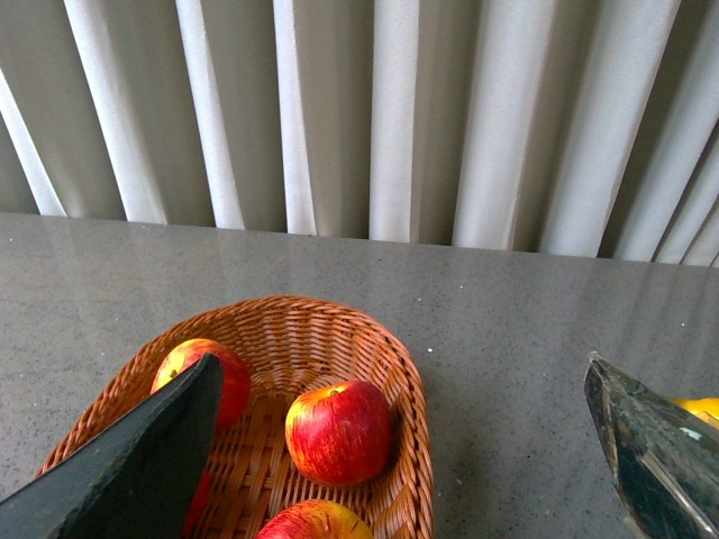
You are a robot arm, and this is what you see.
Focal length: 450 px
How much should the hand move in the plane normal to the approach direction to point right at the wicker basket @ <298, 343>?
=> The gripper should go 2.6 in to the left and 8.0 in down.
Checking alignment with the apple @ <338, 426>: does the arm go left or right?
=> Left, judging by the image.
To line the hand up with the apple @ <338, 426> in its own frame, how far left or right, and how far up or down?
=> The sideways and vertical offset from the gripper's axis to the apple @ <338, 426> is 0.8 in to the left and 6.1 in down.
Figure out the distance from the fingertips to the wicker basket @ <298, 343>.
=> 13.4 in.
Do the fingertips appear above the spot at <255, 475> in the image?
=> Yes.
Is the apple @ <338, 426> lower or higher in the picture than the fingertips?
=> In the picture, the apple @ <338, 426> appears lower than the fingertips.
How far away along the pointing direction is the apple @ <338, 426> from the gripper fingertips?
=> Still 4.7 in.
